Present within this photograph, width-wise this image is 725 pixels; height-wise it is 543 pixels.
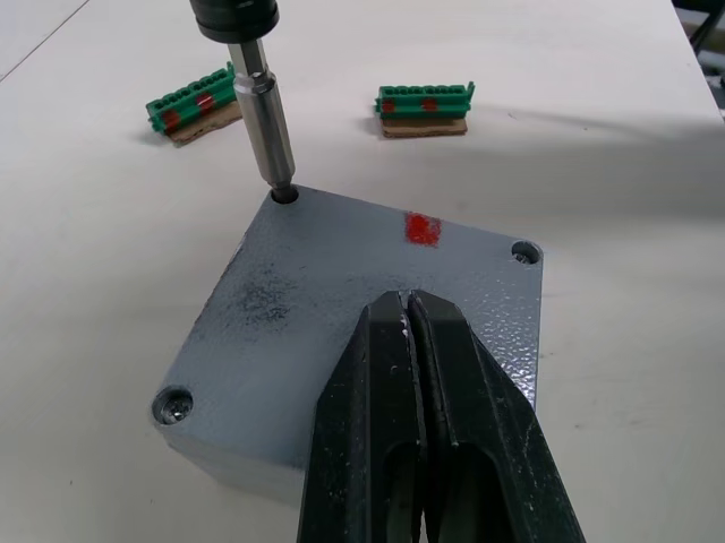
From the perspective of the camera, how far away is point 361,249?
4.36 inches

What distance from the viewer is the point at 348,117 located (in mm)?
226

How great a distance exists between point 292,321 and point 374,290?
0.020m

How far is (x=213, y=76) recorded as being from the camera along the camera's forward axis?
209 mm

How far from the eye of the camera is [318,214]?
0.115 m

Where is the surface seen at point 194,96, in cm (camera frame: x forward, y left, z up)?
(20.1, 7.7, 7.9)

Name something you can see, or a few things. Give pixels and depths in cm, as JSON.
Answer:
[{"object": "grey lid", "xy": [341, 293], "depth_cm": 10.3}]

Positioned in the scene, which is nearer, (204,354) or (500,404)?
(500,404)

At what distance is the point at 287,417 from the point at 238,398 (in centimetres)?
1.1

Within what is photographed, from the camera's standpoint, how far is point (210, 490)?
121mm

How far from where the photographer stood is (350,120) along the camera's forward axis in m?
0.225

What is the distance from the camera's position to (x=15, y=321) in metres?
0.150

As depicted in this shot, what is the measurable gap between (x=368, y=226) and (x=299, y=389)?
0.151 feet

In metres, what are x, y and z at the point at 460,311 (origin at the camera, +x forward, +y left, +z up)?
(0.093, -0.020, -0.009)

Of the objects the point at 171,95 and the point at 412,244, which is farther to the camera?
the point at 171,95

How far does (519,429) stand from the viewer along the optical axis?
0.061 metres

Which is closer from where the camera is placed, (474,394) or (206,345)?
(474,394)

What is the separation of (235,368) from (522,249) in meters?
0.075
